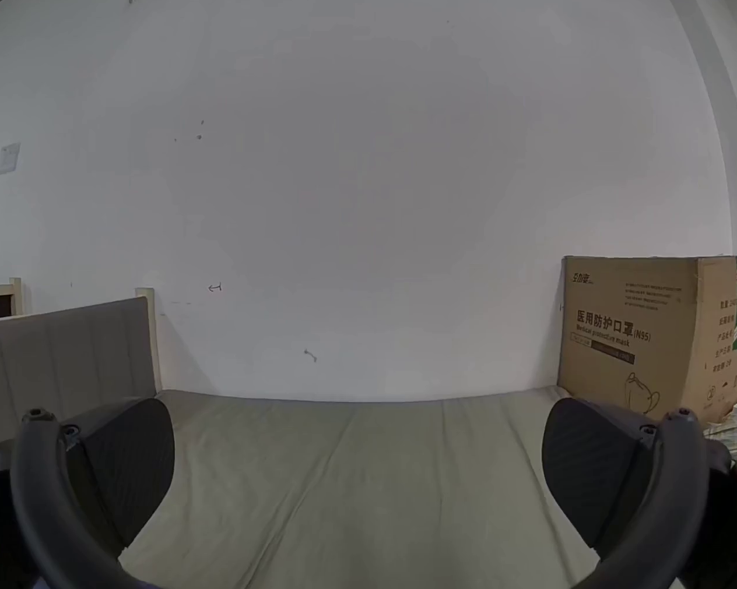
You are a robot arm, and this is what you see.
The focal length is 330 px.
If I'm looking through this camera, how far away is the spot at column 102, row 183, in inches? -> 38.8 inches or so.
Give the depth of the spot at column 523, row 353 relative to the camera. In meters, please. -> The camera is 1.147 meters from the spot at column 523, row 353.
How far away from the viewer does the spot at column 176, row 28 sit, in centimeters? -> Looks like 92.2 centimeters.
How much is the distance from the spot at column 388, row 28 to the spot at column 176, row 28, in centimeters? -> They're about 91.1 centimeters apart.
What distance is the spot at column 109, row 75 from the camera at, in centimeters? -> Close to 92.2 centimeters.
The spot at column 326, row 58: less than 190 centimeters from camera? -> yes
